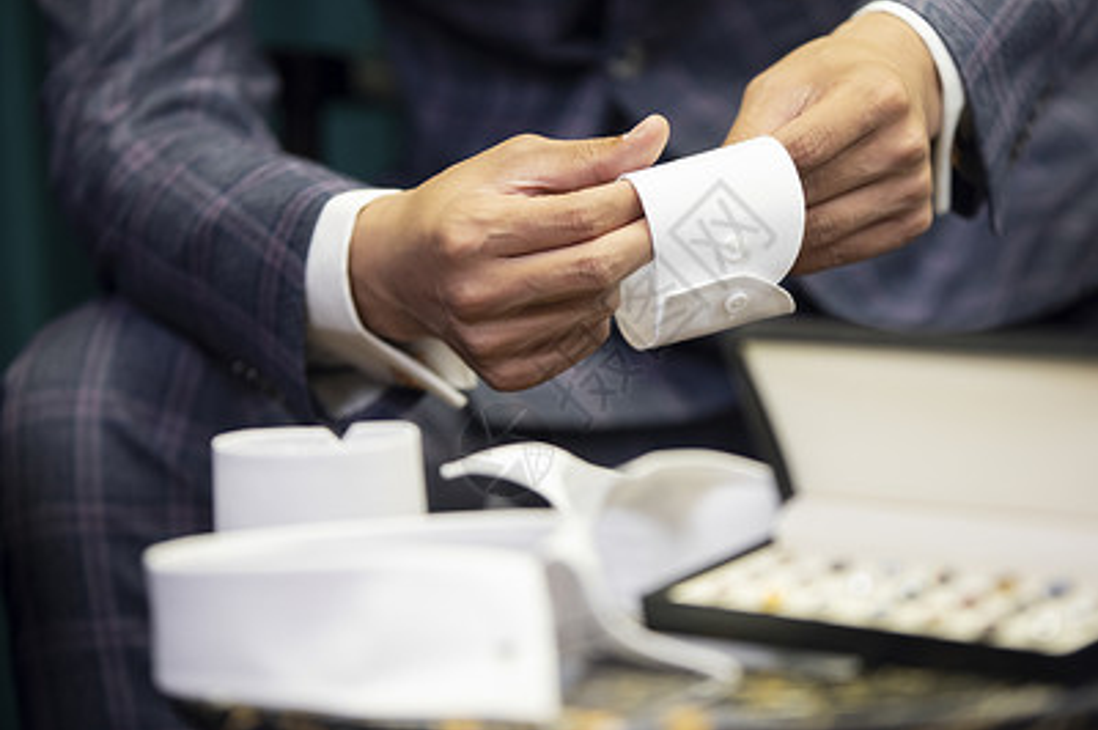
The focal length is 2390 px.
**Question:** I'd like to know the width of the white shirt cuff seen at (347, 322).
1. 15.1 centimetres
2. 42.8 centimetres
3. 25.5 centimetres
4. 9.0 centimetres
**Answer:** 4

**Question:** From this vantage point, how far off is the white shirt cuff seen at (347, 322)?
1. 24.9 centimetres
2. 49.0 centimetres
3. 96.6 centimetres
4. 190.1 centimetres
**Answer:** 3

